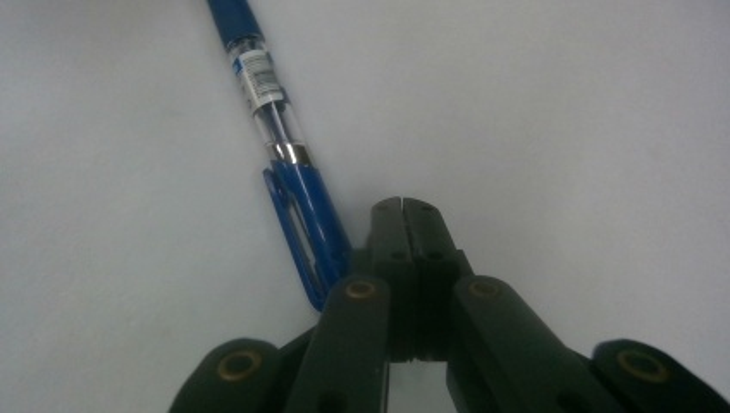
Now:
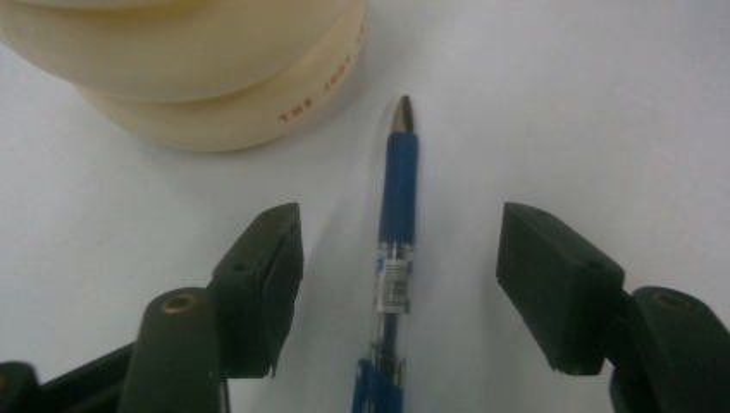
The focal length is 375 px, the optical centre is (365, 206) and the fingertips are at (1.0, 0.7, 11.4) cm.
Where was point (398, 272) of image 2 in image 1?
[260, 62]
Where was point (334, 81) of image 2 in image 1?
out of view
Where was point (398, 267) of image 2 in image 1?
[257, 57]
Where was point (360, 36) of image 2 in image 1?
out of view
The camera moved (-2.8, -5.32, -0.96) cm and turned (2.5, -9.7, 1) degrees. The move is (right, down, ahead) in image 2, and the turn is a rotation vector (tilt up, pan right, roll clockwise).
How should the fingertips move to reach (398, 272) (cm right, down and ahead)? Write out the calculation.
In image 1: (260, 62)
Lens distortion: small
Corrected for the turn = (260, 62) rotated by (-2.5, 9.7, -1) degrees = (325, 86)
Shift in y = 86 - 272 = -186 px
Pixels from centre = 86 - 206 = -120 px
Depth = (focal length * move down - pixels from centre * move ahead) / shift = (375 * (-5.32) - (-120) * (-0.96)) / (-186) = (-1995 - 115.2) / (-186) = -2110.2 / (-186) = 11.3 cm
Right of the camera = (x - centre x) * depth / focal length = (398 - 365) * 11.3 / 375 = 1.0 cm
Down from the camera = (y - centre y) * depth / focal length = (272 - 206) * 11.3 / 375 = 2.0 cm
Offset = (right, down, depth) - fingertips = (1.0, 2.0, 11.3) - (1.0, 0.7, 11.4) = (0.0, 1.3, -0.1) cm
Between the fingers? maybe
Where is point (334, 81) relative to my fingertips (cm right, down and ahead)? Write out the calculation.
In image 1: out of view, so can't triangulate
Estimated depth ≈ 12.3 cm
Right of the camera = (x - centre x) * depth / focal length = (334 - 365) * 12.3 / 375 = -1.0 cm
Down from the camera = (y - centre y) * depth / focal length = (81 - 206) * 12.3 / 375 = -4.1 cm
Offset = (right, down, depth) - fingertips = (-1.0, -4.1, 12.3) - (1.0, 0.7, 11.4) = (-2.0, -4.8, 0.9) cm
Between the fingers? no
